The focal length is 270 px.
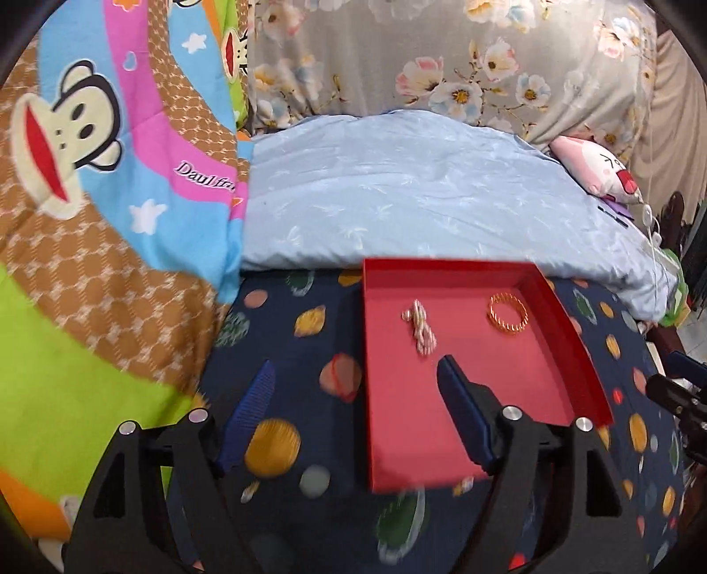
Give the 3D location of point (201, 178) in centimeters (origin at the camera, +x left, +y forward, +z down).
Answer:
(25.4, 37.6, -18.1)

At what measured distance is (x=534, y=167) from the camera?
2.437 feet

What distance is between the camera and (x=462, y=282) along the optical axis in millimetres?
335

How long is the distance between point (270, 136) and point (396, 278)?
0.654 m

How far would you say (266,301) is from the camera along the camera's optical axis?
13.14 inches

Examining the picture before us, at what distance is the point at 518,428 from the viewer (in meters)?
0.063

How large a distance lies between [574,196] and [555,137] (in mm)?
416

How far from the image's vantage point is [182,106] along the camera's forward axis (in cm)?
37.0

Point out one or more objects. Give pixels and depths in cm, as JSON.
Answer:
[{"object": "red tray", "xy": [552, 320], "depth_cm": 27.2}]

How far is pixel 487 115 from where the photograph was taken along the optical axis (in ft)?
2.784

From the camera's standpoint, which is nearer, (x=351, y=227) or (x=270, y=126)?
(x=351, y=227)

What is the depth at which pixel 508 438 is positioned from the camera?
6.3 centimetres

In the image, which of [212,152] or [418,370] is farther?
[212,152]

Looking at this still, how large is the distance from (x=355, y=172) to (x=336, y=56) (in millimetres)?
613

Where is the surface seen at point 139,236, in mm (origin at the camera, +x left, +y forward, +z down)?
(272, 261, -64)

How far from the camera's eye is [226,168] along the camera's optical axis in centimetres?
41.6

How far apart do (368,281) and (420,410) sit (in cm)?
16.4

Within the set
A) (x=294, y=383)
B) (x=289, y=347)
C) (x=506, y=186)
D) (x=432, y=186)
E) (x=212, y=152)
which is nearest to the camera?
(x=294, y=383)
